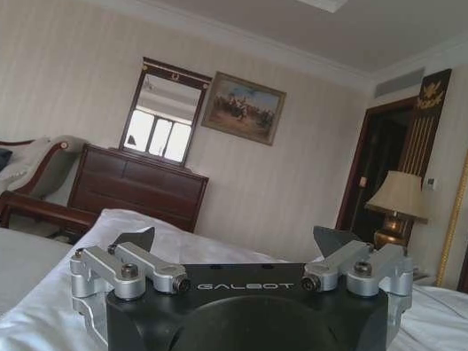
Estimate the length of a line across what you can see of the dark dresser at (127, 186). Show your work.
Physical span ≈ 113.6 cm
Edges: (77, 174), (200, 205)
Span in pixels = √((200 - 77)² + (205 - 174)²) = 127 px
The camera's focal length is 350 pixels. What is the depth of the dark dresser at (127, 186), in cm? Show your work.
Distance = focal length × physical span / span in pixels = 350 × 113.6 / 127 = 313.1 cm
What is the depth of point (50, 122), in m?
3.511
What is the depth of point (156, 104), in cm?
361.9
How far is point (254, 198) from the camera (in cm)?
377.8
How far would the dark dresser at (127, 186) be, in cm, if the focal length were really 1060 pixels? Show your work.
Distance = focal length × physical span / span in pixels = 1060 × 113.6 / 127 = 948.2 cm
